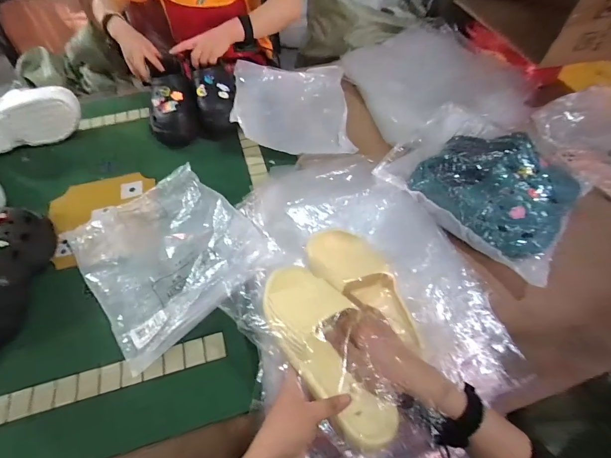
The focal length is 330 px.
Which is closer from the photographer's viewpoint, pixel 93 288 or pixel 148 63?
pixel 93 288

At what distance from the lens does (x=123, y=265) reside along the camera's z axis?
0.583 meters

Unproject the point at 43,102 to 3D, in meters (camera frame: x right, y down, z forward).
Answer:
(-0.566, -0.272, 0.718)

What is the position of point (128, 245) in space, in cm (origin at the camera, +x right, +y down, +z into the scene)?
(-32.1, 2.9, 60.5)

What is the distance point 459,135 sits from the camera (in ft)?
2.174

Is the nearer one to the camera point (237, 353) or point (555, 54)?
point (237, 353)

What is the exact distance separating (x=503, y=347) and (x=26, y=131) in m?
1.005

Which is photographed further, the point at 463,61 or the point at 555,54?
the point at 463,61

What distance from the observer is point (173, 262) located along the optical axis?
586 mm

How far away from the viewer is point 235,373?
1.635 feet

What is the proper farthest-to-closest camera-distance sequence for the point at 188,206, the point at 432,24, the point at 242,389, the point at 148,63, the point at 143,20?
the point at 143,20, the point at 432,24, the point at 148,63, the point at 188,206, the point at 242,389

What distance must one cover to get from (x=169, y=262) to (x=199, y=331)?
14.4cm

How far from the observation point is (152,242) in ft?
2.001

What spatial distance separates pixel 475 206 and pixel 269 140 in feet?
1.480

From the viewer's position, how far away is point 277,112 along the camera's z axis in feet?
2.649

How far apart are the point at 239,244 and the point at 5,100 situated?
641 millimetres

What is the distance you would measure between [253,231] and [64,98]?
55.1cm

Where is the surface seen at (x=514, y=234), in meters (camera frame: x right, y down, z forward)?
(0.350, 0.009, 0.557)

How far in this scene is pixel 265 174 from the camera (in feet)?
2.310

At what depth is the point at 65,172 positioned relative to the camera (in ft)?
2.414

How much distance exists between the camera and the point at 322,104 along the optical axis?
0.830 metres

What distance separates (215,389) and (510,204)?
1.841 feet

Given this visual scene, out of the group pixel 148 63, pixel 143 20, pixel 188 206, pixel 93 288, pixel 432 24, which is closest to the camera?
pixel 93 288
